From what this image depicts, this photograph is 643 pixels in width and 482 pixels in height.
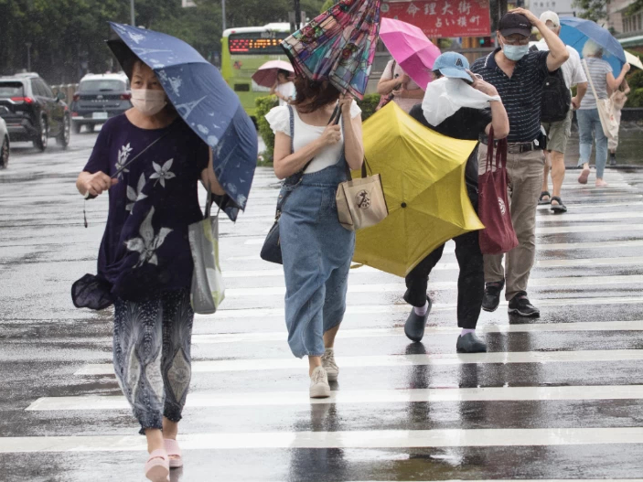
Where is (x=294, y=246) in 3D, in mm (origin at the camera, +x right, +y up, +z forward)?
(-135, -28, 6351)

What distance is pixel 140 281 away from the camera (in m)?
5.03

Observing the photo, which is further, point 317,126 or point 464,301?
point 464,301

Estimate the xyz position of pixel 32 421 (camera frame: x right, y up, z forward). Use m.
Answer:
(-1.45, -0.91, 6.24)

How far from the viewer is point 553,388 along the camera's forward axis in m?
6.58

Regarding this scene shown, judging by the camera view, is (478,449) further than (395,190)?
No

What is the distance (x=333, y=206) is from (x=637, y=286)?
4055 mm

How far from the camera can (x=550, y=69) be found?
8.12 meters

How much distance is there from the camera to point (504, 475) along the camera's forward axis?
16.7 feet

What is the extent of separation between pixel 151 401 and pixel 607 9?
54.5 m

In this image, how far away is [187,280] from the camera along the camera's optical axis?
5.13 m

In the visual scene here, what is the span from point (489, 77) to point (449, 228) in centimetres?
145

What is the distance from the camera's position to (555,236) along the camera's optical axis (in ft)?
40.3

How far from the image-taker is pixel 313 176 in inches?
251

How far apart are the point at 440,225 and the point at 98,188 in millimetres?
2694

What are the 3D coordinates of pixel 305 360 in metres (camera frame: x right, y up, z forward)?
(-0.09, -0.73, 7.55)

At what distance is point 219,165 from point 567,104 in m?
5.13

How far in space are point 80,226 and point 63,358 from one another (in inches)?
286

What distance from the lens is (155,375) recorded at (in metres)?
5.08

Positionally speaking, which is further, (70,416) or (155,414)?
(70,416)

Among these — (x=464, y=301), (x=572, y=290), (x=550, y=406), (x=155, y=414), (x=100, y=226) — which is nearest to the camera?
(x=155, y=414)

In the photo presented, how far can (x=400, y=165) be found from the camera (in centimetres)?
709

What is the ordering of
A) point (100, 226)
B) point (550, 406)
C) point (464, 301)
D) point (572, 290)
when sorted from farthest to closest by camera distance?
point (100, 226) → point (572, 290) → point (464, 301) → point (550, 406)
